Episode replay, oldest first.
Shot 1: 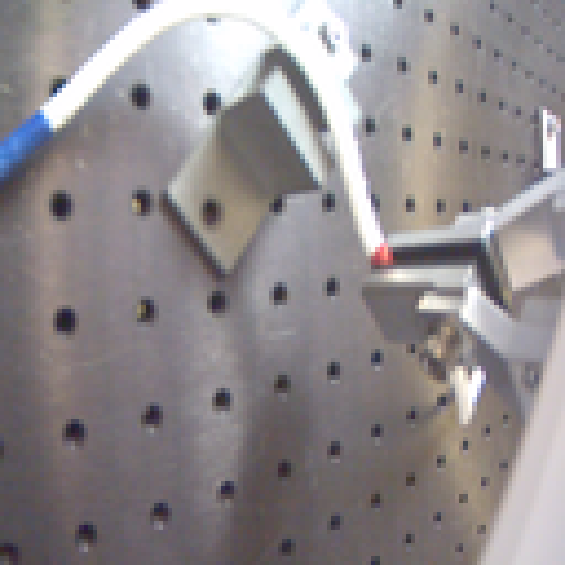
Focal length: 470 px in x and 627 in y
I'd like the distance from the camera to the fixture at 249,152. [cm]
14.9 cm
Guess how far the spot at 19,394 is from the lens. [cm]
11.4 cm
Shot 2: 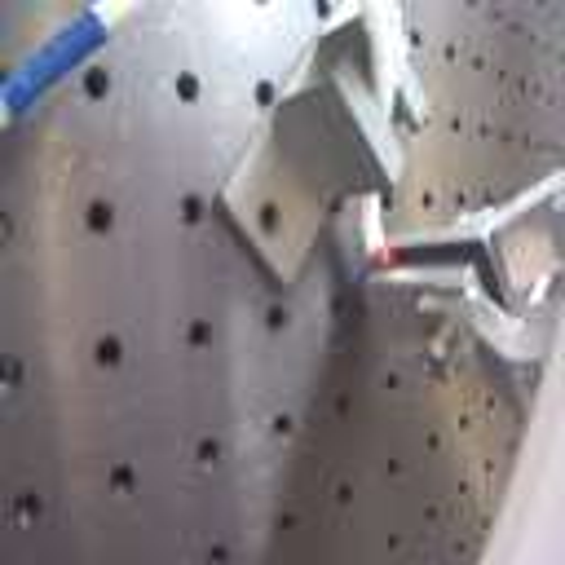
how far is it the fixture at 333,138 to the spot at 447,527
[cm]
14.8 cm
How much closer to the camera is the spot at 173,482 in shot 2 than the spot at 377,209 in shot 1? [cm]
8.3 cm
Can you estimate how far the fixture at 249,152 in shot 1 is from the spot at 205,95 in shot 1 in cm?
2.1 cm
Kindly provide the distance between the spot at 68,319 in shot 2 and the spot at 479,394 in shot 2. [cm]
18.0 cm
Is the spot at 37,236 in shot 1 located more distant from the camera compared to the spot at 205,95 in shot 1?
No
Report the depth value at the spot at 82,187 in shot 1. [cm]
12.4 cm
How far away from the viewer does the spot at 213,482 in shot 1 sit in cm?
15.2 cm
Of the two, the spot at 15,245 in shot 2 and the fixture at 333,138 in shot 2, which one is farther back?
The fixture at 333,138 in shot 2
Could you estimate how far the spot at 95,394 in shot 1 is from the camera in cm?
12.8 cm
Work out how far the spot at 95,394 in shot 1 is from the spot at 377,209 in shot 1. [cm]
13.0 cm
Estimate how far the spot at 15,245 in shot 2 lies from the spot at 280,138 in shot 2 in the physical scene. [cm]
7.5 cm
